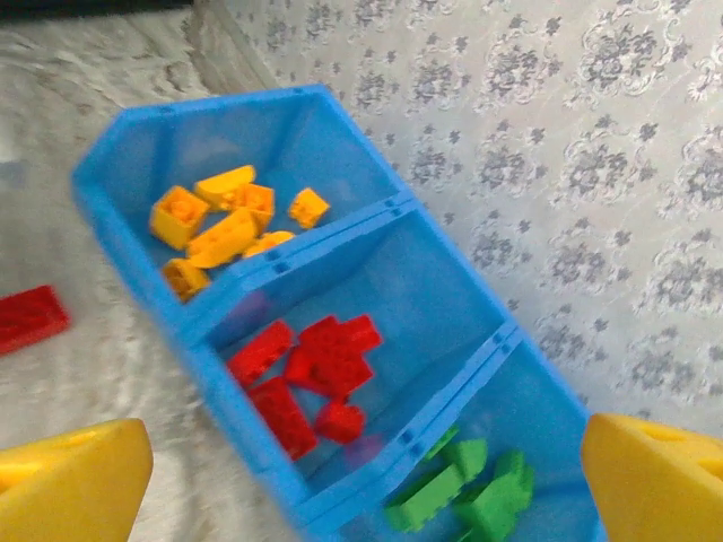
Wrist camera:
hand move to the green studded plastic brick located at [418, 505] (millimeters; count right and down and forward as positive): [44, 246, 167]
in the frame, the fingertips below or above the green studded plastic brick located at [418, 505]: above
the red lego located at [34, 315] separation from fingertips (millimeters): 308
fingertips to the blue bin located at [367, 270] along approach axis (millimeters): 358
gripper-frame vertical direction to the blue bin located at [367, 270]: down
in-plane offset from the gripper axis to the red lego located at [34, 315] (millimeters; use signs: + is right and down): [-227, 84]
